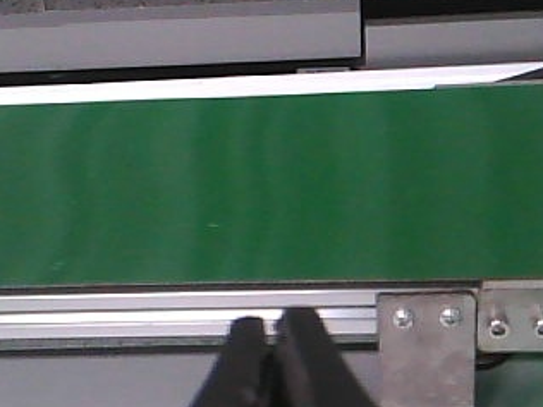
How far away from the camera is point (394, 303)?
0.293 m

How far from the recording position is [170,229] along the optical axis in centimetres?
32.9

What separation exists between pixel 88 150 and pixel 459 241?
17.5 centimetres

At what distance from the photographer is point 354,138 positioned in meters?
0.380

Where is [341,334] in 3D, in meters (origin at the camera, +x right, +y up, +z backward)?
(0.025, -0.046, -0.304)

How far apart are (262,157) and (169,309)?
3.75 inches

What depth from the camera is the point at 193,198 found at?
34.6 cm

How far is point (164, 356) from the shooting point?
14.79 inches

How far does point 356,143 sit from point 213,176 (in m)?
0.066

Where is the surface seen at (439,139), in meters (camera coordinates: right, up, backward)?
(0.074, 0.028, -0.373)

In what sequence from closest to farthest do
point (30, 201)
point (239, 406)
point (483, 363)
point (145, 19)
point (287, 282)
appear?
point (239, 406) → point (287, 282) → point (483, 363) → point (30, 201) → point (145, 19)

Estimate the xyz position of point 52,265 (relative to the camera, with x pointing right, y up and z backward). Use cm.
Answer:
(-8.1, -2.3, -31.4)

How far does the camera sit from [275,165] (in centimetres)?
36.4

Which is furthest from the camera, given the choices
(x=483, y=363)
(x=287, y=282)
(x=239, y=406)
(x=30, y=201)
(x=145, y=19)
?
(x=145, y=19)

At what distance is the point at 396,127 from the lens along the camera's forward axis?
38.4 cm

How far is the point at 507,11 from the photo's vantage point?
59.0 cm

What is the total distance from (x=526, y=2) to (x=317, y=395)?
551 millimetres

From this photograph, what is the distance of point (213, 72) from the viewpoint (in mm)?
618

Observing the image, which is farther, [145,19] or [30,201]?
[145,19]

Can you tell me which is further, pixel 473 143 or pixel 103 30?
pixel 103 30

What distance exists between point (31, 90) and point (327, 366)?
0.555 m

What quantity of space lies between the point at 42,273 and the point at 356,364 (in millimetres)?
121

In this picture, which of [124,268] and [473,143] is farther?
[473,143]
